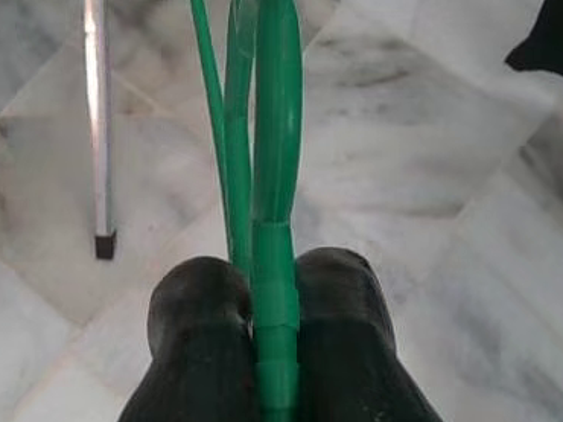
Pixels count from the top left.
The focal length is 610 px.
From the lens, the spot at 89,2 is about six hundred twelve millimetres away.
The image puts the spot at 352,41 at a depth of nine hundred thirty-eight millimetres.
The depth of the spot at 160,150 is eight hundred nine millimetres.
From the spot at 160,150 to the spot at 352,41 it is three hundred thirty-four millimetres.
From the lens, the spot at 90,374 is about six hundred sixty-five millimetres away.
